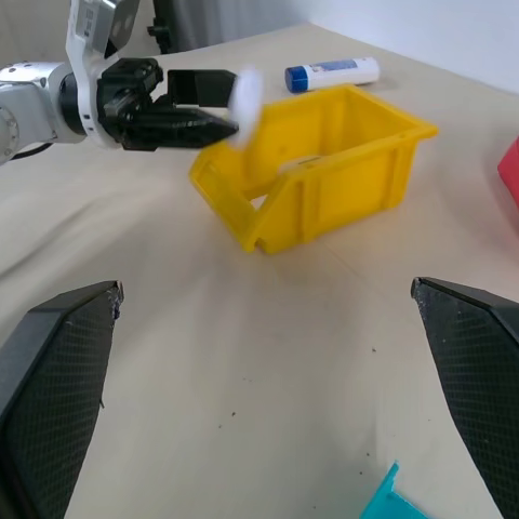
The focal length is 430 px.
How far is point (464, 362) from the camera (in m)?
0.081
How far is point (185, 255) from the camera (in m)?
0.357
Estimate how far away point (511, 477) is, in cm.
6.7
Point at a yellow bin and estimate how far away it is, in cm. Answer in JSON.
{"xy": [333, 157], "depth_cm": 31.1}
